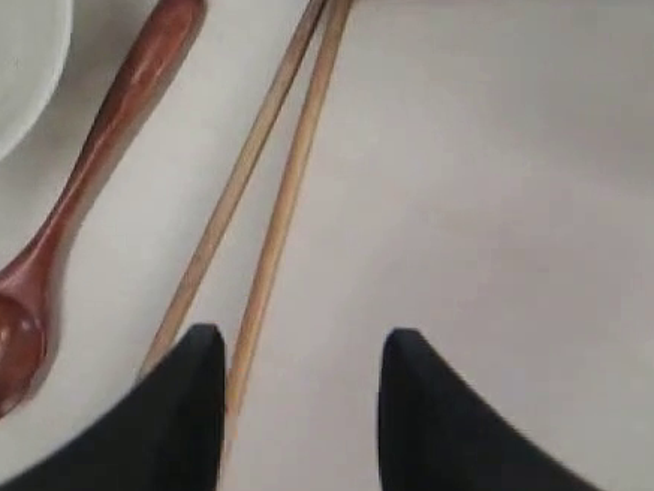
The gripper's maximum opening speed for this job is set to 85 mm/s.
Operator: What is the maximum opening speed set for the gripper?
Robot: 85 mm/s
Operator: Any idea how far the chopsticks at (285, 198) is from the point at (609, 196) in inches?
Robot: Just about 4.5 inches.
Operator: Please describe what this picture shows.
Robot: The picture shows a dark gripper's two fingers above a pale surface on which lie two thin wooden sticks and a reddish-brown spoon, with part of a white rounded object at the upper left.
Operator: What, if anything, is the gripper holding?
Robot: The gripper is holding nothing between its open fingers.
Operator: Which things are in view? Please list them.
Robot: Spoon, two thin sticks, white rounded object, gripper fingers
